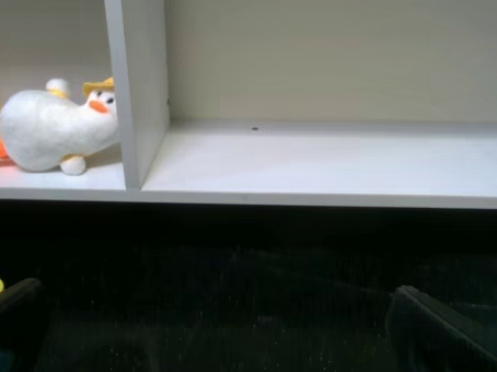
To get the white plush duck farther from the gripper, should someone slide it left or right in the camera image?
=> left
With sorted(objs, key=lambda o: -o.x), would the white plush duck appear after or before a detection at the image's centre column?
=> after
